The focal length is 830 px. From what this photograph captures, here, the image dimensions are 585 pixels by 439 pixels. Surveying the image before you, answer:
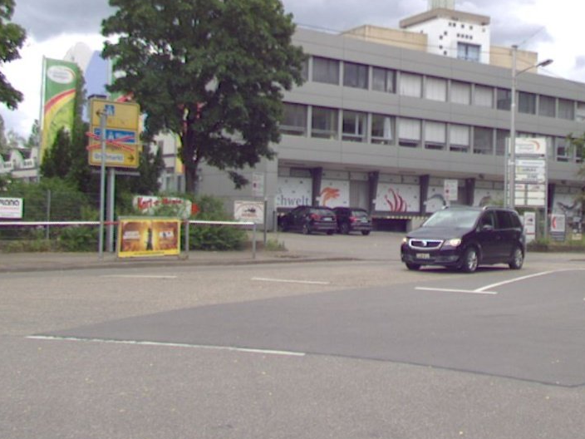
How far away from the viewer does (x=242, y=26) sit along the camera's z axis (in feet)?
82.1

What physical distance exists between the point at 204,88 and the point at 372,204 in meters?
31.3

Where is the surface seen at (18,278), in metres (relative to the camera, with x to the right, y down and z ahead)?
(-5.07, 1.05, 16.00)

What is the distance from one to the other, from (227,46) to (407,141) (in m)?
33.6

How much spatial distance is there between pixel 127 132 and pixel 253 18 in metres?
5.43

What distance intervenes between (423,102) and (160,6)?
1365 inches

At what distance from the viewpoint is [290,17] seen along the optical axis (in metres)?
28.0

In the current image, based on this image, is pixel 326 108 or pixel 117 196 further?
pixel 326 108

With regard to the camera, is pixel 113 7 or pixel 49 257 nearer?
pixel 49 257

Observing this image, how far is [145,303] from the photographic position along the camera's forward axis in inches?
470

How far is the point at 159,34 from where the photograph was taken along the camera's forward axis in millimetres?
25285

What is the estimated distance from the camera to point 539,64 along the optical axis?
116ft

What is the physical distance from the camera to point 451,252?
19.0 metres

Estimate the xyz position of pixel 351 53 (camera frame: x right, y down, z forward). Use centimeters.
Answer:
(393, -1060, 5397)

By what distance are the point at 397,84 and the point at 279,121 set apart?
31368 millimetres

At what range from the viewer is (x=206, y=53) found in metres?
25.2

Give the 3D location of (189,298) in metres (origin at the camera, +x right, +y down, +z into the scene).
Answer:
(-1.52, 1.13, 12.63)

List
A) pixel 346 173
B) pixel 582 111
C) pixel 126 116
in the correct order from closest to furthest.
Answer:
1. pixel 126 116
2. pixel 346 173
3. pixel 582 111

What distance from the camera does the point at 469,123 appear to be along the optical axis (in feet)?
197

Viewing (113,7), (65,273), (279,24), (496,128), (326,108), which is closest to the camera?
(65,273)

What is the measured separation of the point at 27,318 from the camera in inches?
400

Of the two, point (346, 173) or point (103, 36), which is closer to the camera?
point (103, 36)

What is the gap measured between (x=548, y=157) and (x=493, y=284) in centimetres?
2536
